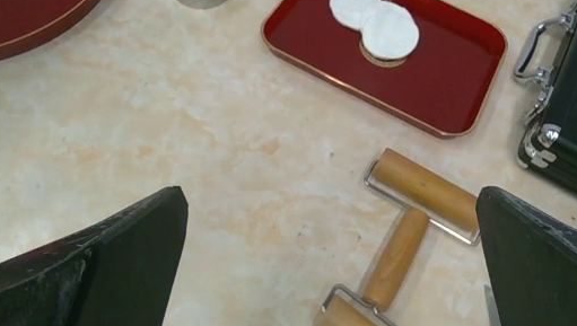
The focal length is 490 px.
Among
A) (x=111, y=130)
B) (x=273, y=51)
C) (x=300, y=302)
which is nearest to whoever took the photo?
(x=300, y=302)

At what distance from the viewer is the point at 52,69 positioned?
0.49 meters

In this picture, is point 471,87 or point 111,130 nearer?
point 111,130

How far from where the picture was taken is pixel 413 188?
428 millimetres

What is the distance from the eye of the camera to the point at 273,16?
0.51 m

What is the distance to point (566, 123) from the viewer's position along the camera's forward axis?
1.355 ft

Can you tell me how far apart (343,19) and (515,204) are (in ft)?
1.46

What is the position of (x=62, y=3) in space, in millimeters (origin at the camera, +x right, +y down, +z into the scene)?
(-234, -167, 525)

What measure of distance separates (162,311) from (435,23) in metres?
0.49

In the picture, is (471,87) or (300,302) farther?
(471,87)

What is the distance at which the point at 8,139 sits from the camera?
0.46 metres

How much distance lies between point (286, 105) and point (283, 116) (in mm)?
13

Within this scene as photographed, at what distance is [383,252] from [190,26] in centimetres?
30.8

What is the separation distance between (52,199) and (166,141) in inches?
4.05

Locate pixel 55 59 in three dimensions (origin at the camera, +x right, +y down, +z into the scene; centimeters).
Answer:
(-22.4, -10.2, 49.5)

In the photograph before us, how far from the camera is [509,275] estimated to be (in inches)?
4.66

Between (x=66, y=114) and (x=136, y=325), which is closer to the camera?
(x=136, y=325)

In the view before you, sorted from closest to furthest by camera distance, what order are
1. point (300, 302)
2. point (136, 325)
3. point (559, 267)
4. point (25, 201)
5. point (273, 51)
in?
point (559, 267) → point (136, 325) → point (300, 302) → point (25, 201) → point (273, 51)

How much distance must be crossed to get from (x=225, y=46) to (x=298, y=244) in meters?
0.22

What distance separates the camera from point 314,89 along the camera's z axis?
0.49m

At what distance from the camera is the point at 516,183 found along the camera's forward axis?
459mm

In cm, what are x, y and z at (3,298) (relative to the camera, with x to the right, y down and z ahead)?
(-4.0, 1.9, 7.5)

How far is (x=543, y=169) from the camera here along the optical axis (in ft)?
1.45
